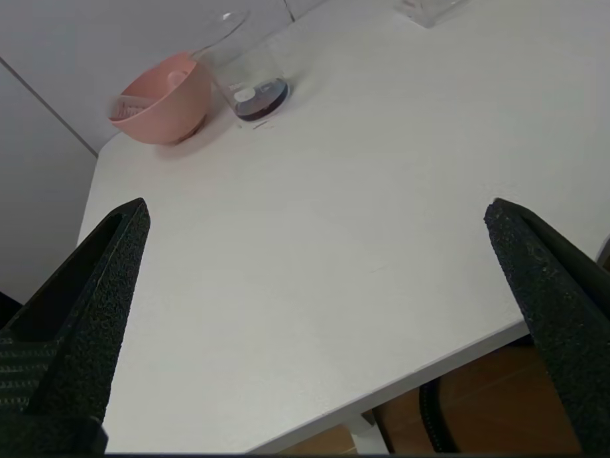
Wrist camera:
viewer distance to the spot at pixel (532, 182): 289 millimeters
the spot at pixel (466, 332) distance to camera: 247 millimeters
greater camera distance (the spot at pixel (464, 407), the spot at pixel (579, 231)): the spot at pixel (464, 407)
